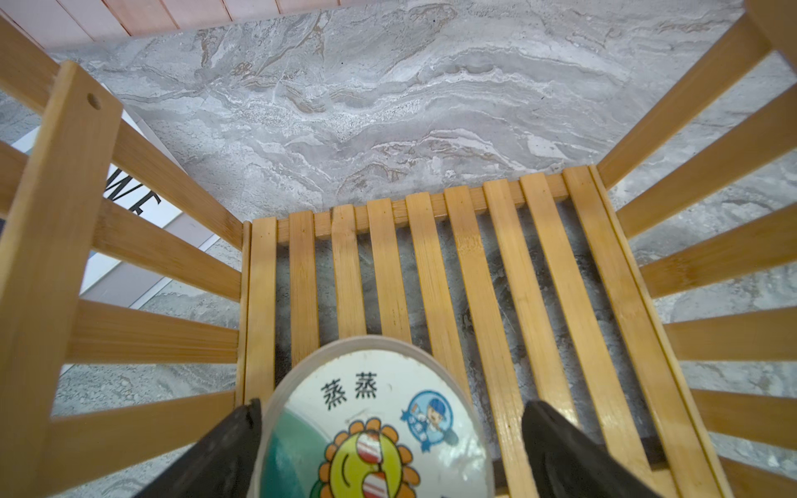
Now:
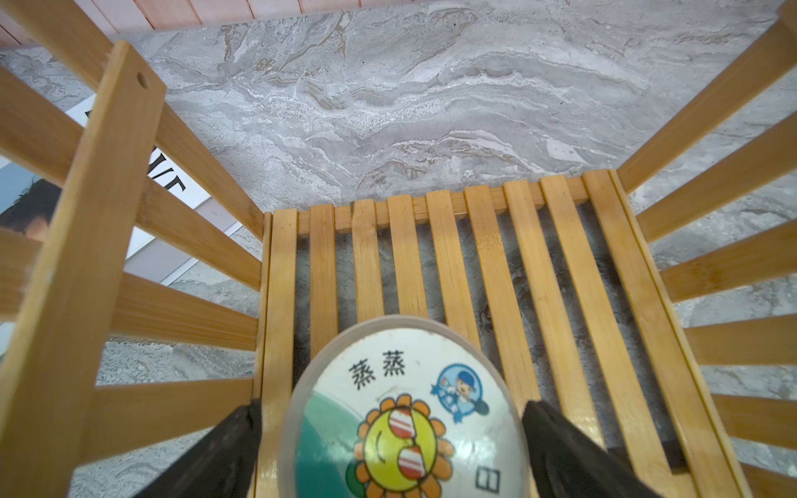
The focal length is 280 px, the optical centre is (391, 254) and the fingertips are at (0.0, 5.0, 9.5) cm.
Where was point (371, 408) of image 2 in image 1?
[340, 430]
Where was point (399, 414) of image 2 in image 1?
[367, 438]
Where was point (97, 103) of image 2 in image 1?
[42, 130]
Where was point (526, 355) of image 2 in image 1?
[506, 356]
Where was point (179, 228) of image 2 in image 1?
[144, 248]
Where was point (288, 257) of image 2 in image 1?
[268, 266]
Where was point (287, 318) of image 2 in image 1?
[268, 329]
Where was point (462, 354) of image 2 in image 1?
[435, 380]
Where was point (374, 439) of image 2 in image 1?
[341, 462]
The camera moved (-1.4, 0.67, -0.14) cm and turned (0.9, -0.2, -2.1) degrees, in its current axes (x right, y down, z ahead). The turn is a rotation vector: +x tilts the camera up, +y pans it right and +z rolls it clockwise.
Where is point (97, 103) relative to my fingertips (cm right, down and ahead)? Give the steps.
Match in image 1: (42, 130)
Lens distortion: small
With the camera's turn undone = (42, 130) rotated by (-0.9, 0.2, 2.1) degrees = (52, 123)
Disparity in x = 52 - 97 = -45 px
Pixels from centre = 52 - 391 = -339 px
Depth = (focal length * move right - pixels from centre * move ahead) / disparity = (280 * (-1.4) - (-339) * (-0.14)) / (-45) = (-392 - 47.46) / (-45) = -439.46 / (-45) = 9.8 cm
Right of the camera: about -10.3 cm
Down from the camera: about -5.0 cm
Offset = (right, down, depth) - fingertips = (-10.3, -5.0, 9.8) - (0.0, 5.0, 9.5) = (-10.3, -10.0, 0.3) cm
Would the fingertips close on that exact spot? no
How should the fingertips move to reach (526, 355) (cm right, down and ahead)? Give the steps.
Match in image 1: (506, 356)
Lens distortion: small
With the camera's turn undone = (506, 356) rotated by (-0.9, 0.2, 2.1) degrees = (504, 365)
Disparity in x = 504 - 526 = -22 px
Pixels from centre = 504 - 391 = 113 px
Depth = (focal length * move right - pixels from centre * move ahead) / disparity = (280 * (-1.4) - 113 * (-0.14)) / (-22) = (-392 - (-15.82)) / (-22) = -376.18 / (-22) = 17.1 cm
Right of the camera: about 8.2 cm
Down from the camera: about 5.8 cm
Offset = (right, down, depth) - fingertips = (8.2, 5.8, 17.1) - (0.0, 5.0, 9.5) = (8.2, 0.8, 7.6) cm
Would the fingertips close on that exact spot? no
